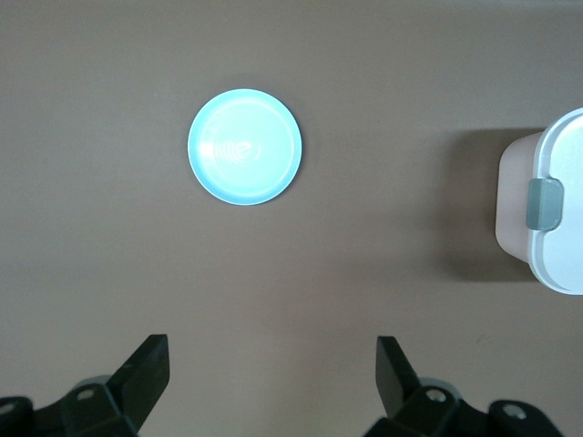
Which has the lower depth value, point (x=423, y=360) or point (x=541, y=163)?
Point (x=541, y=163).
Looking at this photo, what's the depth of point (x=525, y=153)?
495 millimetres.
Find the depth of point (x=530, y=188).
452 millimetres.
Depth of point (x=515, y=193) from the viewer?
519 millimetres.
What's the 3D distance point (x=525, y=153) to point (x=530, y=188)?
71 millimetres.
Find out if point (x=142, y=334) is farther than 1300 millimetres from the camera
Nope.
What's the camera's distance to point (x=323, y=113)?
582 millimetres.
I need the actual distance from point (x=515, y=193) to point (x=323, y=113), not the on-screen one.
317 millimetres.
